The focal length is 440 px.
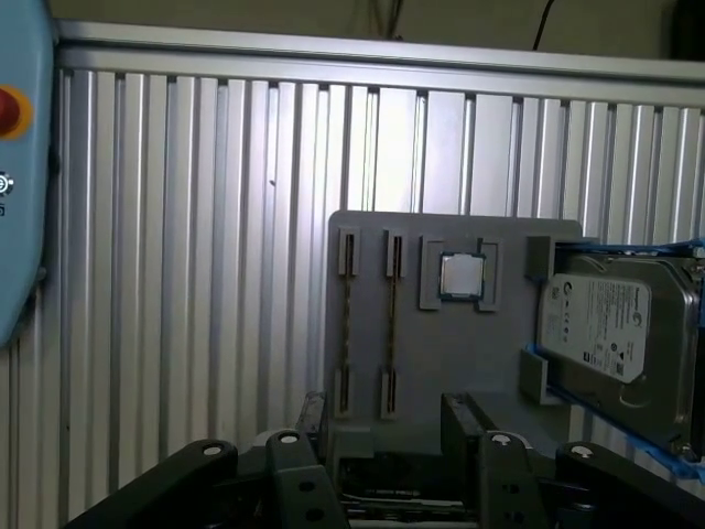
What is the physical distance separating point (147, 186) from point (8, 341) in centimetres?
15.1

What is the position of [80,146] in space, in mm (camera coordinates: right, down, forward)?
(-213, -97, 337)

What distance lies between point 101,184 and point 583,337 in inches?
14.67

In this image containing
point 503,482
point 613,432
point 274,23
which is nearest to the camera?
point 503,482

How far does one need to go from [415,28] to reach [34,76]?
392 mm

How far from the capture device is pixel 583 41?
2.635ft

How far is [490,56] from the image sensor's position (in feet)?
1.132

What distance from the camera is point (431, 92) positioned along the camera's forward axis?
34.7cm

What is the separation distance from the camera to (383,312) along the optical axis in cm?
34.7

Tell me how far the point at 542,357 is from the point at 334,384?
6.46 inches

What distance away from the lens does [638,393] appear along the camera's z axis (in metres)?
0.239

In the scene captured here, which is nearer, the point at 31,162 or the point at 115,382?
the point at 31,162

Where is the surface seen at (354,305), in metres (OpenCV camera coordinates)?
(0.001, 0.029, 0.346)

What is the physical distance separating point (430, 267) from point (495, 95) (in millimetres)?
150

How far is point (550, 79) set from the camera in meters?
0.350

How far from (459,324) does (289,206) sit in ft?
0.545

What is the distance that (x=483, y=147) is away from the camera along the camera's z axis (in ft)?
1.150

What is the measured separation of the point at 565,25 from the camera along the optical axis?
80.8 cm

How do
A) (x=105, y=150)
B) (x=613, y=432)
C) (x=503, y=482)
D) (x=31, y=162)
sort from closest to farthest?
(x=503, y=482), (x=31, y=162), (x=105, y=150), (x=613, y=432)

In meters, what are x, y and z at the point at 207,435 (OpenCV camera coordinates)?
(-0.119, 0.136, 0.354)

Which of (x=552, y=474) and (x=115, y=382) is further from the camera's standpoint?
(x=115, y=382)

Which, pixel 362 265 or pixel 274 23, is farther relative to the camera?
pixel 274 23

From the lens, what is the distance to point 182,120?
339mm
